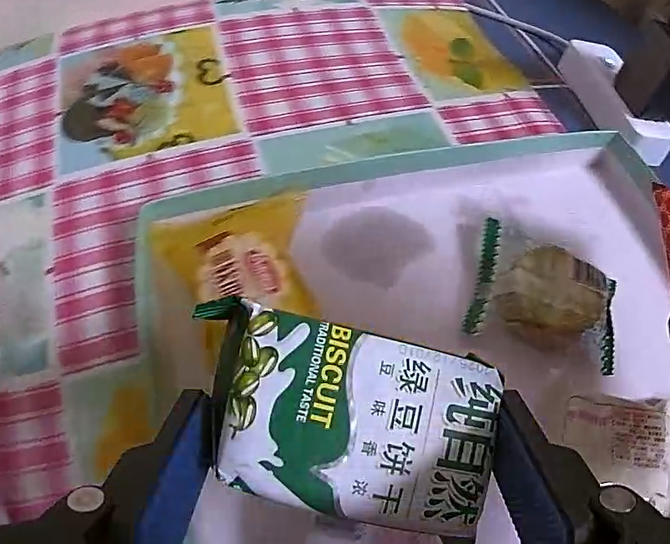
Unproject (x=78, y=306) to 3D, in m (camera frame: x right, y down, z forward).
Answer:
(-0.128, 0.018, 0.234)

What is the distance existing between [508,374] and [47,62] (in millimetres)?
370

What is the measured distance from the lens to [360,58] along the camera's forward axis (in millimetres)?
353

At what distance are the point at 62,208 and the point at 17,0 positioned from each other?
8.14 inches

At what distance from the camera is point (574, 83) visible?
1.181 ft

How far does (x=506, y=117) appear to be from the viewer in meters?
0.332

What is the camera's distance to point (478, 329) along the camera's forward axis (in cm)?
22.9

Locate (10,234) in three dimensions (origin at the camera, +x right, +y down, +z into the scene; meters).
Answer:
(-0.187, -0.021, 0.253)

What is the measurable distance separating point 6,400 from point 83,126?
7.13 inches

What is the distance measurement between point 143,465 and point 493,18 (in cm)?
45.9

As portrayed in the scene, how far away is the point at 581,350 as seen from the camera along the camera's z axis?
224 millimetres

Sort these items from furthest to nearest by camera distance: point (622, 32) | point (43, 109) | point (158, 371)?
1. point (622, 32)
2. point (43, 109)
3. point (158, 371)

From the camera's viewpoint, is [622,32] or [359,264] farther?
[622,32]

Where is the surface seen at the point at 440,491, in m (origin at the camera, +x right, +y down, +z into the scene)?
(0.023, 0.048, 0.102)

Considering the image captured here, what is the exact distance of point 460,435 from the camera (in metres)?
0.107

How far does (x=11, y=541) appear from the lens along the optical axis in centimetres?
6.3

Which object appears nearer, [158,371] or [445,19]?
[158,371]

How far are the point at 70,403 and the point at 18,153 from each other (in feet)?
0.579

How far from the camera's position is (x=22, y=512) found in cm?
17.7

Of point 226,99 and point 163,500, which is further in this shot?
point 226,99

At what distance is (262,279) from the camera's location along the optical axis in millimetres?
193

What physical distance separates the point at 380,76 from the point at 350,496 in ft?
1.017

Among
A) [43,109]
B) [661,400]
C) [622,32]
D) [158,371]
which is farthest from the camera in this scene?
[622,32]
